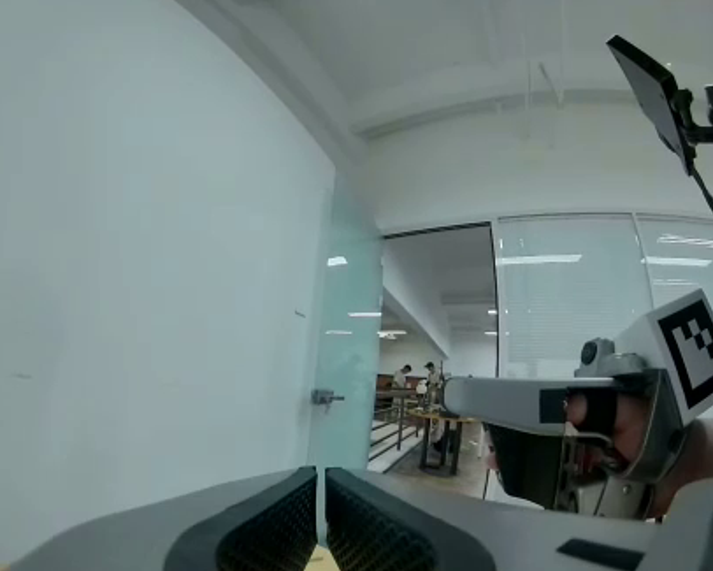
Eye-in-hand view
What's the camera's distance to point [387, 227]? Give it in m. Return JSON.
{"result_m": 2.293}
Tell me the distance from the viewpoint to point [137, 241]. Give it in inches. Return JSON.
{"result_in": 24.7}
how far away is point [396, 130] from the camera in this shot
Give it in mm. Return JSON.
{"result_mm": 2586}
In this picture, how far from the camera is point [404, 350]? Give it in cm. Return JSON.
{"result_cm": 349.7}
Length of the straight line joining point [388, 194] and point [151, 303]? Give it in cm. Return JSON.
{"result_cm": 213.8}
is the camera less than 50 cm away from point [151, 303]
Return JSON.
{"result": false}
